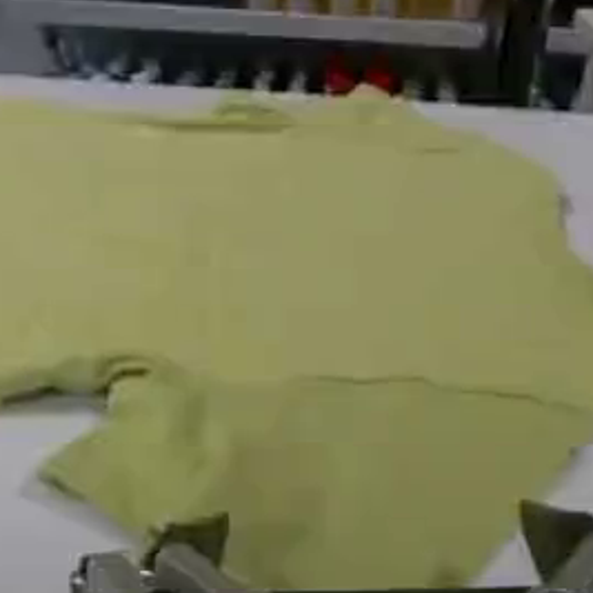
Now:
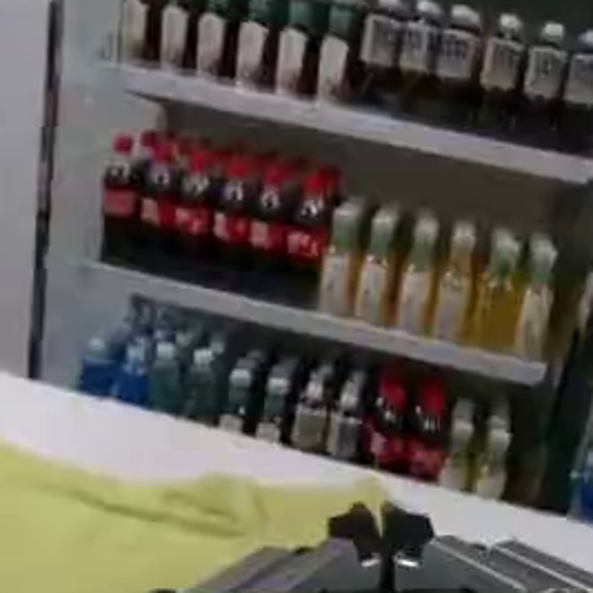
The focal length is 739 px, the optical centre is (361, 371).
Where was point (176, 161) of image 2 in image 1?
out of view
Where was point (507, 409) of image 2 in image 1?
[453, 83]
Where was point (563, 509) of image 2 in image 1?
hidden
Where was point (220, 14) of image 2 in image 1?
out of view
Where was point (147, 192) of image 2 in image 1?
out of view
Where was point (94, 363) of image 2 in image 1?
hidden
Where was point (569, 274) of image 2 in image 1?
out of view
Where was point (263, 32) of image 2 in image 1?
out of view
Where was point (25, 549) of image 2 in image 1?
[85, 177]
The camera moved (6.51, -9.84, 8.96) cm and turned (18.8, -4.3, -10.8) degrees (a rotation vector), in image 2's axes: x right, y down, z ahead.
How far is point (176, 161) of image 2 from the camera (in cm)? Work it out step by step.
In image 1: out of view, so can't triangulate
Depth ≈ 136.0 cm
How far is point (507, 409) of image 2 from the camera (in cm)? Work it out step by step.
In image 1: (453, 83)
Lens distortion: small
With the camera's turn undone = (453, 83) rotated by (-18.8, 4.3, 10.8) degrees = (530, 361)
Shift in y = 361 - 409 = -48 px
Pixels from centre = 361 - 371 = -10 px
Depth = (focal length · move down - pixels from centre · move ahead) / shift = (739 · (-9.84) - (-10) · 8.96) / (-48) = (-7271.76 - (-89.6)) / (-48) = -7182.16 / (-48) = 149.6 cm
